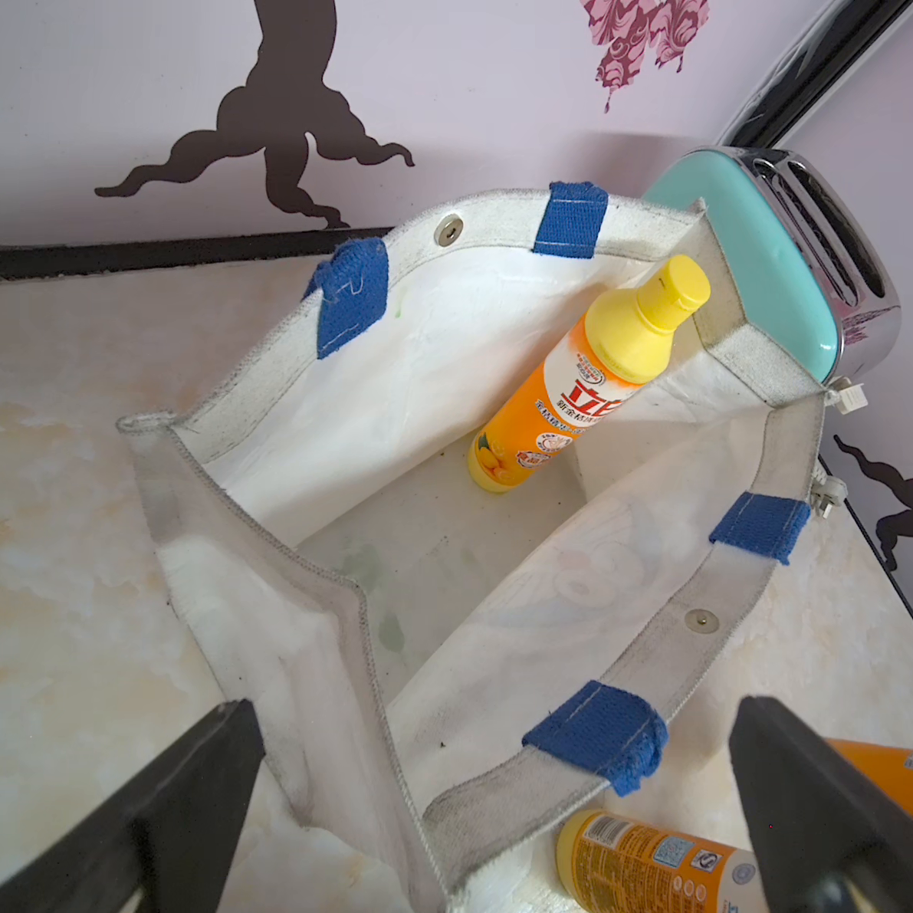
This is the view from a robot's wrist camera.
Question: Judging by true size rather than image size, which is smaller: the bag at (427, 621) or the orange dish soap bottle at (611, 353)?
Answer: The orange dish soap bottle

Question: Could you check if the orange dish soap bottle is to the left or right of the bag at (427, 621) in this image?
Answer: Right

Question: The bag at (427, 621) remains still. In the picture, must the orange dish soap bottle travel down or up to get to it?
Answer: Down

